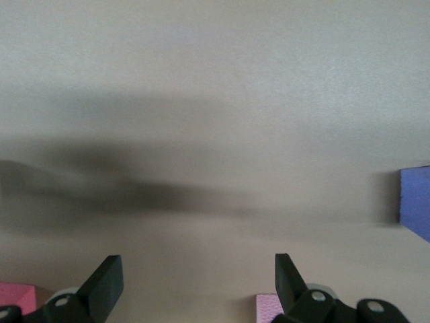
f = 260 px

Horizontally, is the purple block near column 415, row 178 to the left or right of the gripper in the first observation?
right
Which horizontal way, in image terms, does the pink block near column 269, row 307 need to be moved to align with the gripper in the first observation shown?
left
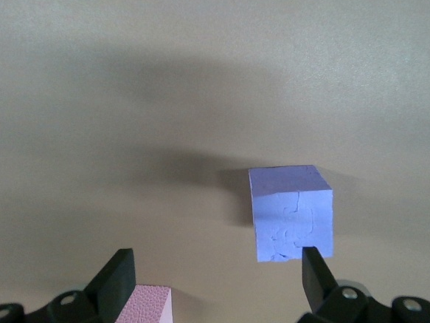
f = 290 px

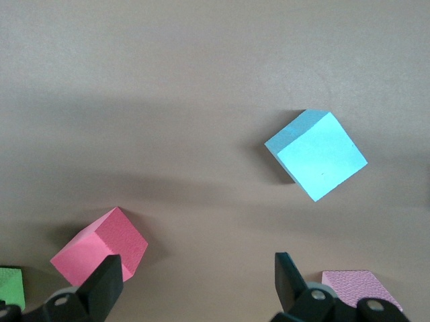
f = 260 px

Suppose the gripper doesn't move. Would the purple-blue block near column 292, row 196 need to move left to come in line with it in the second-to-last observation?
yes
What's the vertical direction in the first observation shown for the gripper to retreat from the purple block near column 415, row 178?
down
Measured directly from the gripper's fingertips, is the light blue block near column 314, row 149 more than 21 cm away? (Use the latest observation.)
no
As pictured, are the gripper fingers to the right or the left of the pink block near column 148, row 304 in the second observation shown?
right
